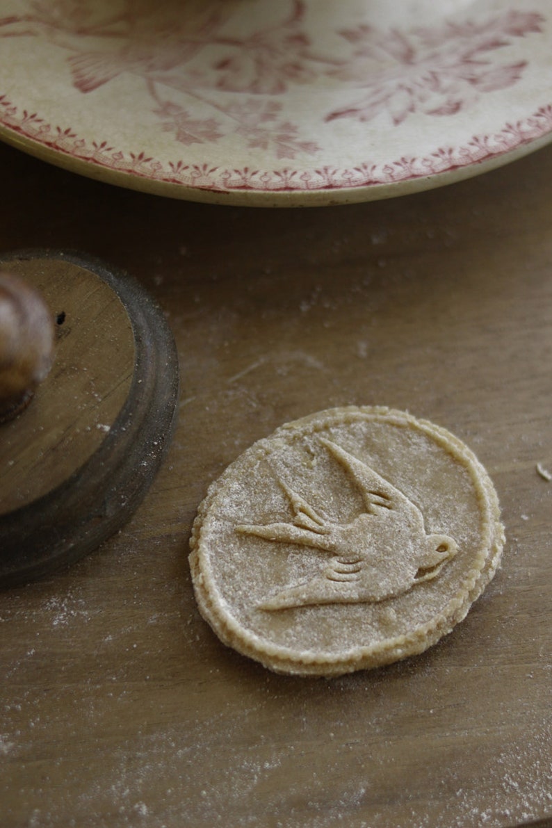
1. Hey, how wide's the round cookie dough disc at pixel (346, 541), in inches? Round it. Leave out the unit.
3
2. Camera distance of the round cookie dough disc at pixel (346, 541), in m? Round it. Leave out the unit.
0.27
